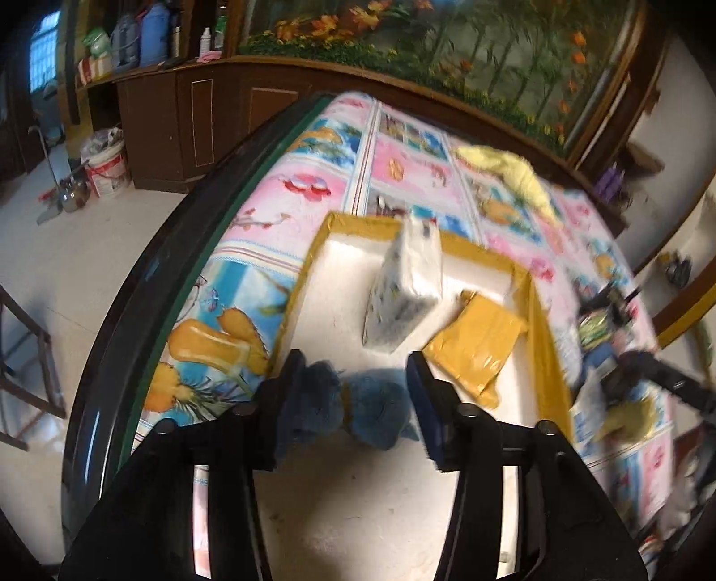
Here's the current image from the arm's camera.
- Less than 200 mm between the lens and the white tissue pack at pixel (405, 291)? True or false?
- true
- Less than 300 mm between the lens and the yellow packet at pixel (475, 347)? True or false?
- true
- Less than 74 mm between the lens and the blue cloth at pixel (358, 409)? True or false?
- false
